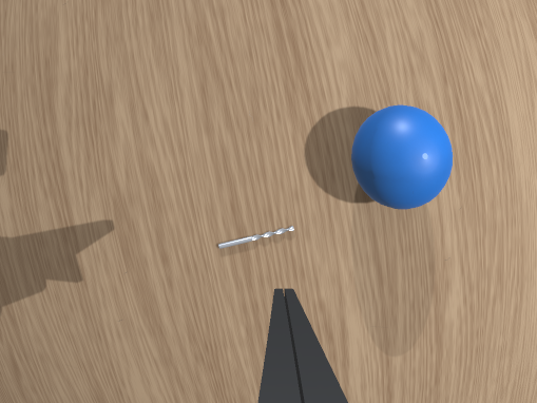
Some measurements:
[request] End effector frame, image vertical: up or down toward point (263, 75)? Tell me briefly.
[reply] It's up.
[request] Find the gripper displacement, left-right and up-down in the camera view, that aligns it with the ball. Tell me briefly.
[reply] 73 millimetres right and 24 millimetres up, roughly.
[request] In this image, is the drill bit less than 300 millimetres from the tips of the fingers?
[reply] yes
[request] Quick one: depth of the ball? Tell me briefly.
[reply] Estimated at 181 millimetres.
